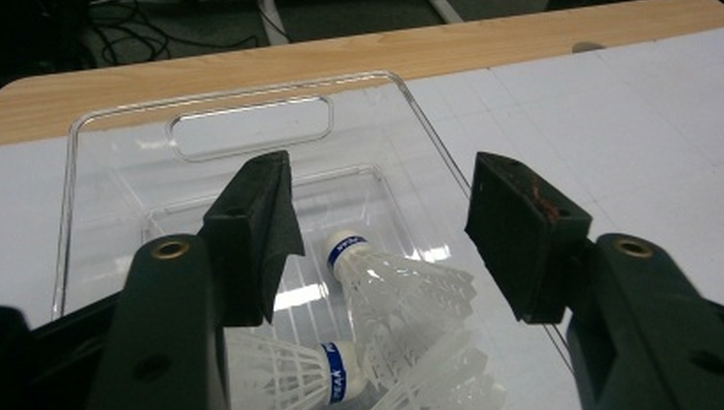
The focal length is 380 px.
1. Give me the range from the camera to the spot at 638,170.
28.8 cm, roughly.
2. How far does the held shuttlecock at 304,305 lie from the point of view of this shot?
I can't find the held shuttlecock in this picture.
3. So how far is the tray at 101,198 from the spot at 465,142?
My estimate is 24.7 cm.
